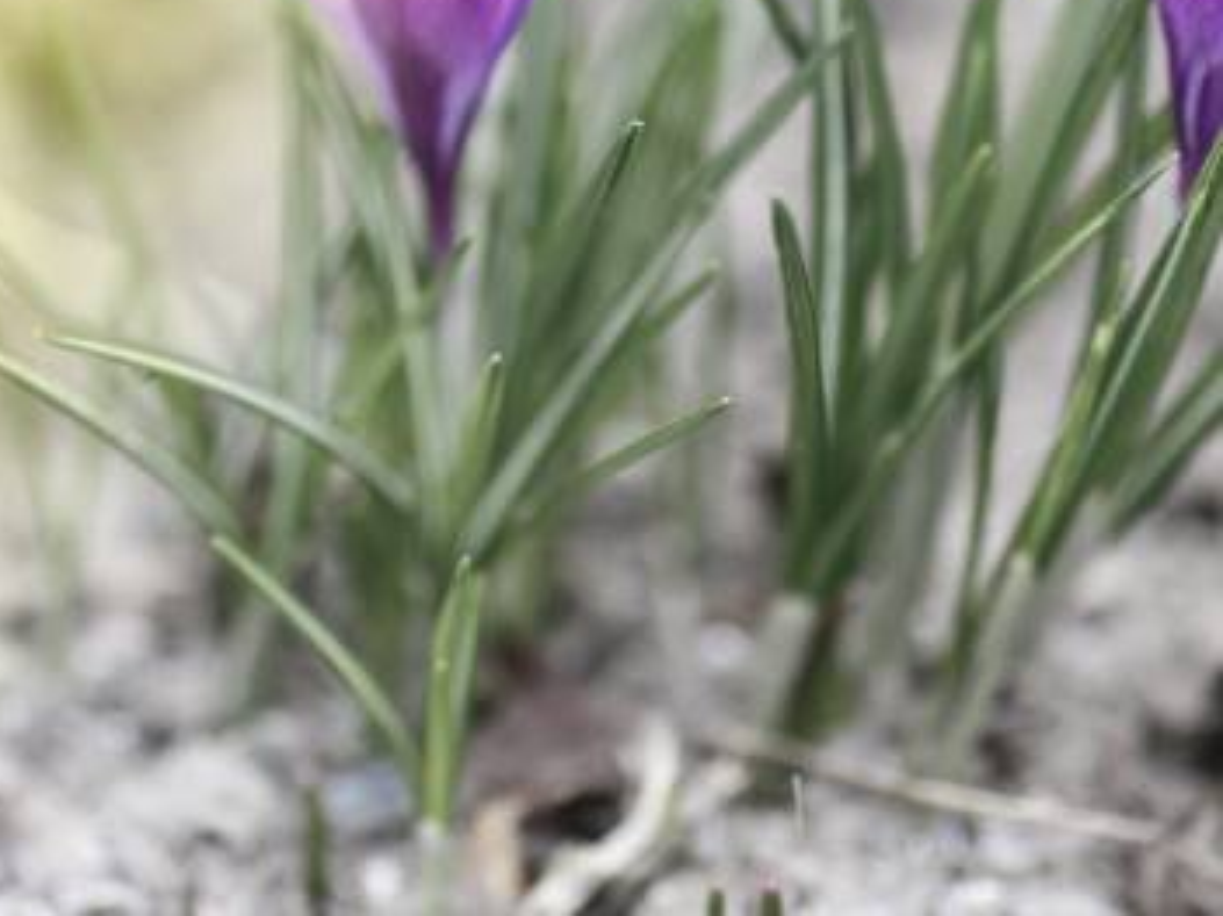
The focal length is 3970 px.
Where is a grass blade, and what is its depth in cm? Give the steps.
Pixel: (259, 405)
Edges: (47, 336), (412, 496)
Apparent span = sqrt((412 - 47)^2 + (496 - 336)^2) = 399 px
Real span: about 3.4 cm
Distance = focal length * real span / apparent span = 3970 * 3.4 / 399 = 33.8 cm
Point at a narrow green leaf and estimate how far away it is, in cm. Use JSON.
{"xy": [831, 148], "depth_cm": 34.3}
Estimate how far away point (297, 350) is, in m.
0.36
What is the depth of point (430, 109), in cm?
32.4
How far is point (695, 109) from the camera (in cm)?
36.7
